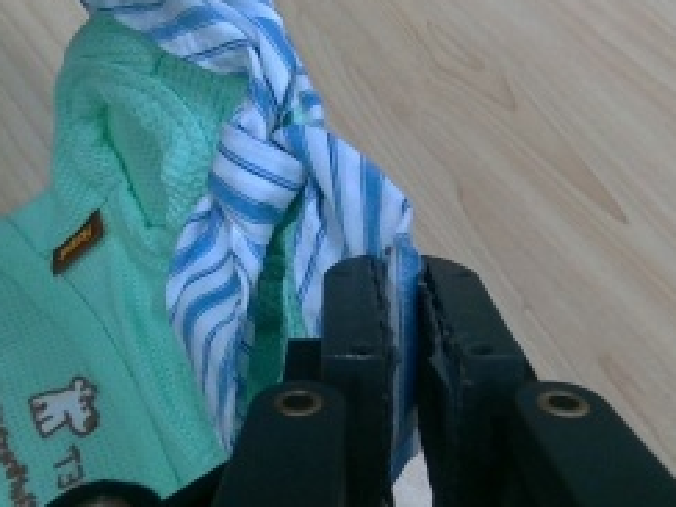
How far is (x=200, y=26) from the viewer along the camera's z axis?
11.2 cm

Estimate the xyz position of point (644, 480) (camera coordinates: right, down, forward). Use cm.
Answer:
(2.9, 2.2, 5.6)

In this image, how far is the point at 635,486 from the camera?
0.055 metres

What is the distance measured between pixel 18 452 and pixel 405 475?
0.138m

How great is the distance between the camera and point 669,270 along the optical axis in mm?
253

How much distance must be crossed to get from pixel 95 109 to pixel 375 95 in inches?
5.67

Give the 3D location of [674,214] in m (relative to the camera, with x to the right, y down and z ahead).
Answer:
(0.148, -0.017, 0.263)

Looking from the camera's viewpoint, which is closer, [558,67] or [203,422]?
[203,422]

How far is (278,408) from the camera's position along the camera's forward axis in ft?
0.224

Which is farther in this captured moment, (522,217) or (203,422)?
(522,217)

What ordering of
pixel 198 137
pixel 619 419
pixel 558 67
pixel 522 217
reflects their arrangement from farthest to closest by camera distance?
1. pixel 558 67
2. pixel 522 217
3. pixel 198 137
4. pixel 619 419

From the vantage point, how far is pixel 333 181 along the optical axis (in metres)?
0.094

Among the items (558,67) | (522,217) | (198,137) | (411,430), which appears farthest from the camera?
(558,67)

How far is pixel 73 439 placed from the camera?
213 mm

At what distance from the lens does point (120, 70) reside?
0.459 feet

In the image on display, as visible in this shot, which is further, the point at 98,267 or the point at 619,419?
the point at 98,267

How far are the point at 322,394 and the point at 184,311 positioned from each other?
4.3 centimetres

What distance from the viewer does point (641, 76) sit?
11.42 inches

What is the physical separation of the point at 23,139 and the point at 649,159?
276mm

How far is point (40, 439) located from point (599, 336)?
0.707 feet

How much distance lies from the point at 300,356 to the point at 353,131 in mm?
199

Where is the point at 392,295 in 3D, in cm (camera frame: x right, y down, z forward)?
(0.8, 0.6, 9.0)

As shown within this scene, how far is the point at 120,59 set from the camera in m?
0.141
